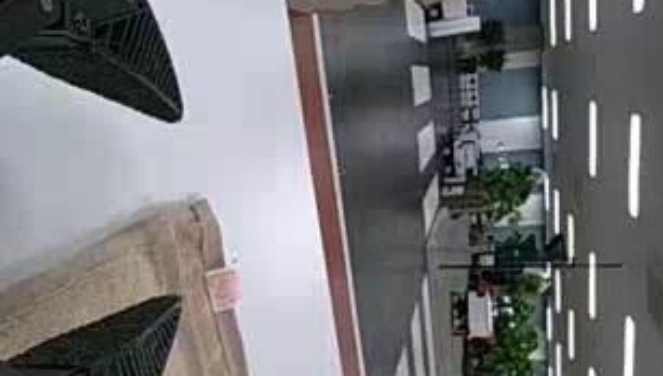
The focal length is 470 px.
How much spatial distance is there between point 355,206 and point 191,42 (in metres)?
3.223

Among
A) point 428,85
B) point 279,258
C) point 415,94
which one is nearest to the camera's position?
point 279,258

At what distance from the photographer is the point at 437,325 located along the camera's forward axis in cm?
681.8

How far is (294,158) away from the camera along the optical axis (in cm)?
41.7

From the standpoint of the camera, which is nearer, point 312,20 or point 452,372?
point 312,20

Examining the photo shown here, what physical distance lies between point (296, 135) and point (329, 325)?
0.194 metres

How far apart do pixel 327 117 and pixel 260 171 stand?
2.694 metres

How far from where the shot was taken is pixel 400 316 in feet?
15.656

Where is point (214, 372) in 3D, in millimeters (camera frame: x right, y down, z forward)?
(-70, 111, 278)

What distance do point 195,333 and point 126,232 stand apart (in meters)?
0.077

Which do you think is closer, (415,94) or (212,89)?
(212,89)

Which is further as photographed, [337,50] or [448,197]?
[448,197]

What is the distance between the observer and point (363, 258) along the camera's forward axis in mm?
3623

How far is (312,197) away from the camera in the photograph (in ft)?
1.473

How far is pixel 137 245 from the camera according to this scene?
0.225 m

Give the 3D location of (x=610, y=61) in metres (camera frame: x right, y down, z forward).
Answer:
(3.996, -1.814, 6.551)

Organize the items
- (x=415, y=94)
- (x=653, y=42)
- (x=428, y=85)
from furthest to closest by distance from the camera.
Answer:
(x=428, y=85), (x=415, y=94), (x=653, y=42)

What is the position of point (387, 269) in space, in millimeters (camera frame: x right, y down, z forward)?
(533, 767, 4378)

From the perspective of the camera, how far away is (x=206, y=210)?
274 millimetres

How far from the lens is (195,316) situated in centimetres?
26.6

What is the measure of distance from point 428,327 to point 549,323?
265.84 inches

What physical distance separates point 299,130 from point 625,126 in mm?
6767

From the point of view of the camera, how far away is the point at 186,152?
280mm
